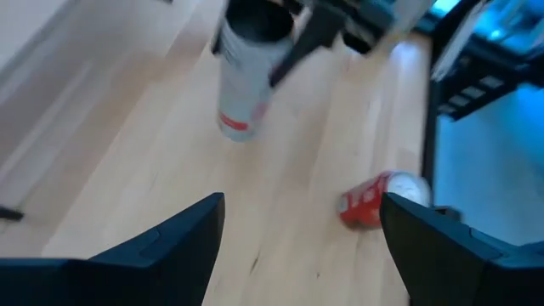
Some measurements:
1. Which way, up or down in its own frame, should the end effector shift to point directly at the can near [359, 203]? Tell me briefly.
Shift down.
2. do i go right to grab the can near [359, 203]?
Yes
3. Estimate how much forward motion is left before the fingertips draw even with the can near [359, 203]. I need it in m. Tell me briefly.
Around 0.21 m forward.
